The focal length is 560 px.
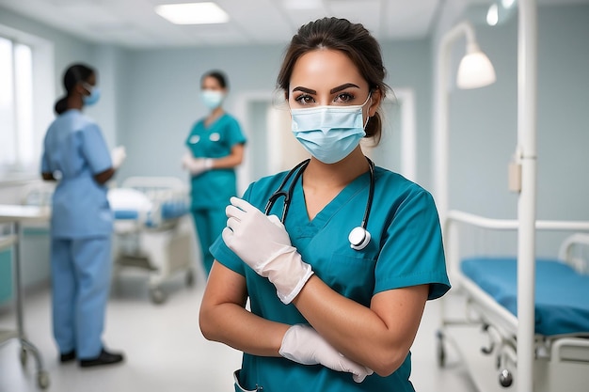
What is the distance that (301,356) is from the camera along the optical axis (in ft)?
2.89

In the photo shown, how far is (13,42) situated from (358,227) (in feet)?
13.2

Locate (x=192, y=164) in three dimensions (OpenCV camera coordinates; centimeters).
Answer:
(-60, -19, 325)

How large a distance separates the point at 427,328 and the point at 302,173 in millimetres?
2378

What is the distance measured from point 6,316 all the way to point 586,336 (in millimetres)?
3151

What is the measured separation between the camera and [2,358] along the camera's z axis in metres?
2.67

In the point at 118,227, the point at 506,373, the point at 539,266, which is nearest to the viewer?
the point at 506,373

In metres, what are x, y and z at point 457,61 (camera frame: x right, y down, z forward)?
(1.10, -0.91, 3.74)

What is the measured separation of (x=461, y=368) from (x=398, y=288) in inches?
76.0

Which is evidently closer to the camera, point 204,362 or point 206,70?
point 204,362

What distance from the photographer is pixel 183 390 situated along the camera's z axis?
7.54 feet

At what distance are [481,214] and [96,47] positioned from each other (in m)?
3.62

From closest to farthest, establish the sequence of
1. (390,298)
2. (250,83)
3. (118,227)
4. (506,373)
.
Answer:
(390,298) → (506,373) → (118,227) → (250,83)

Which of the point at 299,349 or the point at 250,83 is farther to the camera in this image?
the point at 250,83

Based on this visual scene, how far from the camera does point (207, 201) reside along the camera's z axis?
3211 mm

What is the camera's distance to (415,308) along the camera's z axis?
0.85m

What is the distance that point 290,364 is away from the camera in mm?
953

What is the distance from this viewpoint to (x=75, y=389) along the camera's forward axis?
2.29 meters

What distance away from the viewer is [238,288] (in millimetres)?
978

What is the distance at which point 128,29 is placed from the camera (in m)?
4.39

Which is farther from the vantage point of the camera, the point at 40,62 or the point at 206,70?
the point at 206,70

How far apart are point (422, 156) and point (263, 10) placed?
196cm

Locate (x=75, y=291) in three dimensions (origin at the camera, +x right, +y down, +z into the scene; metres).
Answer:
(-1.01, 0.44, 2.57)
